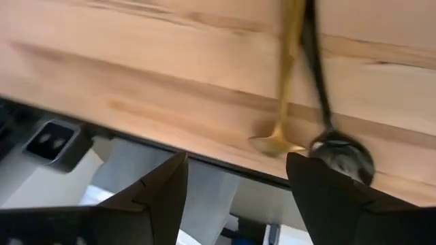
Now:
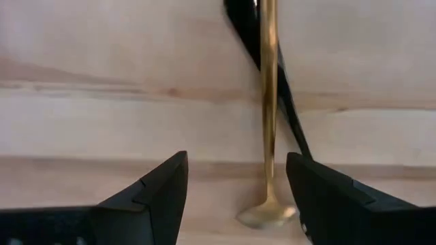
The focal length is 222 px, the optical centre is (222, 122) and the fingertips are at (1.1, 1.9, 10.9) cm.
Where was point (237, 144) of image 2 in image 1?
[255, 78]
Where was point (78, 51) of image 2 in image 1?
out of view
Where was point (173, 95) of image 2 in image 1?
[196, 19]
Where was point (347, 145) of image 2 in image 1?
[375, 102]
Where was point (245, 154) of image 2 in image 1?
[262, 88]
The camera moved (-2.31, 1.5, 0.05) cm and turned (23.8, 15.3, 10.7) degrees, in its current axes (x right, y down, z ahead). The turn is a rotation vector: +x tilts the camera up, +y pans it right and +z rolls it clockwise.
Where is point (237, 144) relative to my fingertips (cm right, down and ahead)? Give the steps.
In image 1: (255, 78)
Lens distortion: small
Corrected for the turn = (255, 78) rotated by (-23.8, -15.3, -10.7) degrees = (195, 172)
Disparity in x = 195 - 237 = -42 px
Pixels from centre = 195 - 222 = -27 px
Depth = (focal length × move right - pixels from centre × move ahead) / disparity = (222 × (-2.31) - (-27) × 0.05) / (-42) = (-512.82 - (-1.35)) / (-42) = -511.47 / (-42) = 12.2 cm
Right of the camera = (x - centre x) × depth / focal length = (237 - 222) × 12.2 / 222 = 0.8 cm
Down from the camera = (y - centre y) × depth / focal length = (144 - 122) × 12.2 / 222 = 1.2 cm
From the fingertips = (right, down, depth) - fingertips = (0.8, 1.2, 12.2) - (1.1, 1.9, 10.9) = (-0.3, -0.7, 1.3) cm
Between the fingers? maybe
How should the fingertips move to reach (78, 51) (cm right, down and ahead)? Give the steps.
In image 1: out of view, so can't triangulate
Depth ≈ 9.9 cm
Right of the camera = (x - centre x) × depth / focal length = (78 - 222) × 9.9 / 222 = -6.4 cm
Down from the camera = (y - centre y) × depth / focal length = (51 - 122) × 9.9 / 222 = -3.2 cm
From the fingertips = (right, down, depth) - fingertips = (-6.4, -3.2, 9.9) - (1.1, 1.9, 10.9) = (-7.5, -5.1, -1.0) cm
Between the fingers? no
